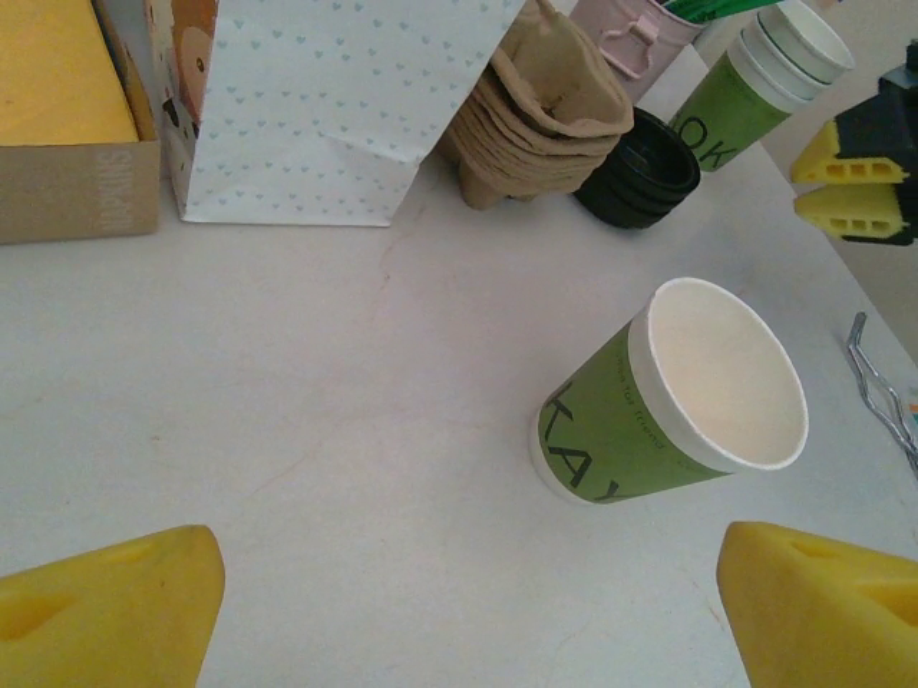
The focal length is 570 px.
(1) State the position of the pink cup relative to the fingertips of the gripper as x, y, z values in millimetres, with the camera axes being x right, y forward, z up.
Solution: (129, 313, 258)
